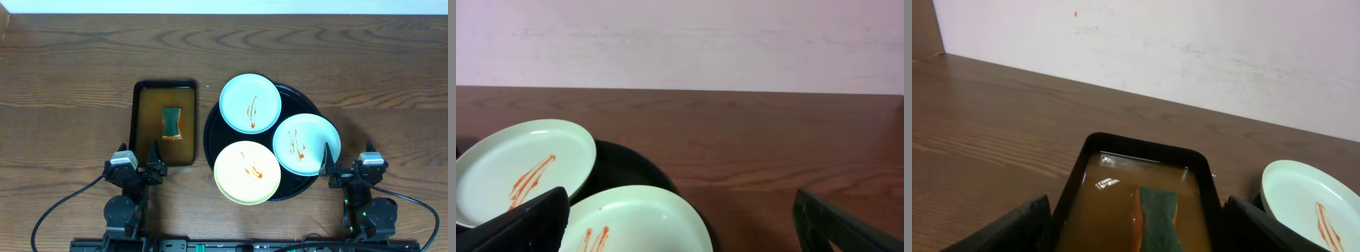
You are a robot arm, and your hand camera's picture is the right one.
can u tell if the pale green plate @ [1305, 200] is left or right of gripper Right.
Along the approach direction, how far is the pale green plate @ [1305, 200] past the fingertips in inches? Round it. 8in.
